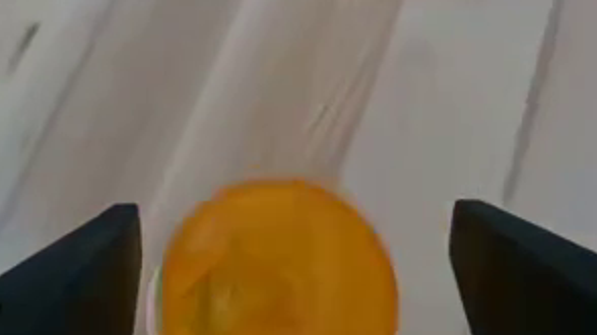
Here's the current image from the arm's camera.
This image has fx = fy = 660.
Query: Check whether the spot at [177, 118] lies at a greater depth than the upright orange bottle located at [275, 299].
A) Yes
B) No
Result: A
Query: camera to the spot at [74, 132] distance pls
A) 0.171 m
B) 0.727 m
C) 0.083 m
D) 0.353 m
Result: A
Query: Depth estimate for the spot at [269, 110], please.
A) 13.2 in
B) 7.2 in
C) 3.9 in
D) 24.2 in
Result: B
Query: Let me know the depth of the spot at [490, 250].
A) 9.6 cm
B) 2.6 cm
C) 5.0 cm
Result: A
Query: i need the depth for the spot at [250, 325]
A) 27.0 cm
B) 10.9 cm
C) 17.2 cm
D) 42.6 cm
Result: B
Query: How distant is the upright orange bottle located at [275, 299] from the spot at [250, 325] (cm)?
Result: 0.6 cm.
